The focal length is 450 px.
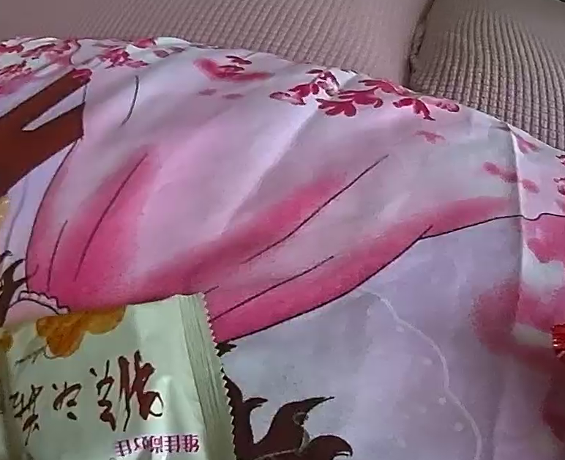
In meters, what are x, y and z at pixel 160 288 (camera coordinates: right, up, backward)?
(-0.042, -0.019, -0.151)

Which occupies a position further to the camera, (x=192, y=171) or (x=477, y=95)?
(x=477, y=95)

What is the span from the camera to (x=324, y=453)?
4.54 inches

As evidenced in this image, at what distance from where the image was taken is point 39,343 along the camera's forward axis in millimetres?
119

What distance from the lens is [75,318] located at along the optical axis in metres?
0.124

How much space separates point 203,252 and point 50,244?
0.060 m

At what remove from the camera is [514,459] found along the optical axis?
0.374 feet

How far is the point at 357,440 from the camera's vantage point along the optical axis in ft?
0.387

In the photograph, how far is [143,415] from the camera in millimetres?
104

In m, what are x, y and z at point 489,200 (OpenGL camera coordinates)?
(0.094, 0.018, -0.192)

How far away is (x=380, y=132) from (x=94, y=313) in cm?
15.8

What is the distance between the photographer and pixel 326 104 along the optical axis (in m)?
0.234

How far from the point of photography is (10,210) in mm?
165

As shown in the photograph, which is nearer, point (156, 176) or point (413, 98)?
point (156, 176)

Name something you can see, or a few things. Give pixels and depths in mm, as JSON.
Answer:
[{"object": "cream snack packet", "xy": [111, 398], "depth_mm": 106}]

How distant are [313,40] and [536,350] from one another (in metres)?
0.286

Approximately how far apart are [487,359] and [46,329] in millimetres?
145

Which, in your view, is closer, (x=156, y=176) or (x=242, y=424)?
(x=242, y=424)
